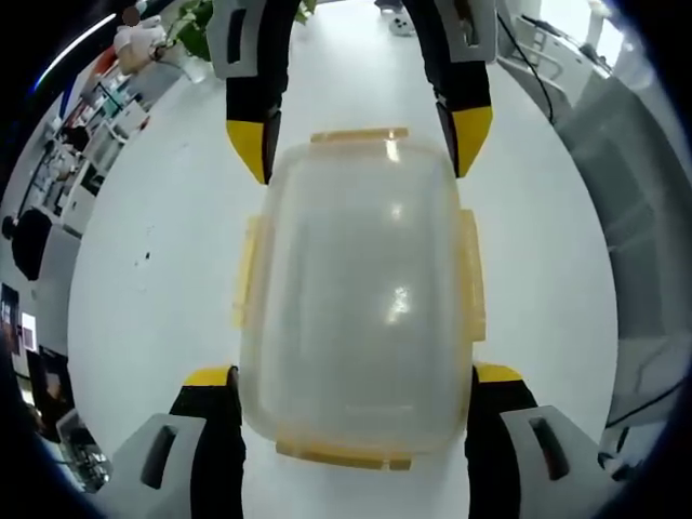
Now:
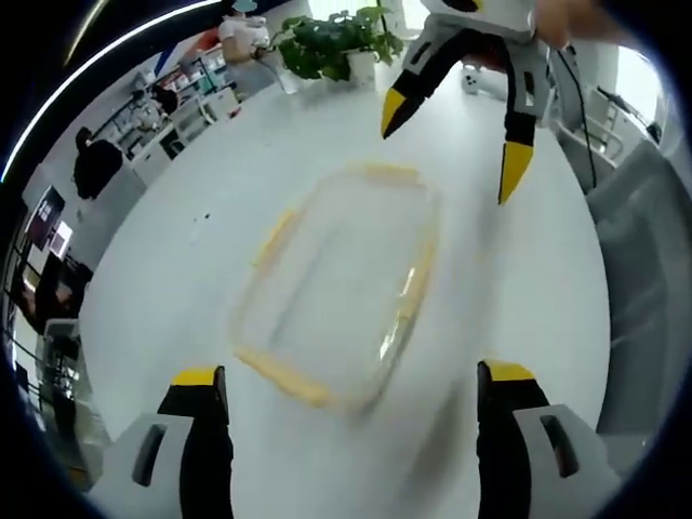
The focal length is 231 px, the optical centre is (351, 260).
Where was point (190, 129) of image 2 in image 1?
[106, 157]
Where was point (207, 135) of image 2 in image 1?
[122, 158]
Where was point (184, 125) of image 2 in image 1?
[99, 156]
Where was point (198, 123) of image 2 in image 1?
[112, 148]
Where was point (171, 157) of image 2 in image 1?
[94, 194]
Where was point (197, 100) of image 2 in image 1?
[105, 125]
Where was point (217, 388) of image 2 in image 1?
on the gripper
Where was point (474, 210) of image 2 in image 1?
hidden
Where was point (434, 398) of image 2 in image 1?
hidden
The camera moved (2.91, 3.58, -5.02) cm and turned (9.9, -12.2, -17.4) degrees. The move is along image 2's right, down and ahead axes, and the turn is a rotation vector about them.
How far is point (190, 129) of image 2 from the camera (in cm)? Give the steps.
In image 1: (106, 157)
Lens distortion: too large to triangulate
Depth by eye ≈ 184.5 cm
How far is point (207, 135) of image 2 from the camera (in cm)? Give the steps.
In image 1: (122, 158)
Lens distortion: too large to triangulate
Depth by eye ≈ 65.4 cm
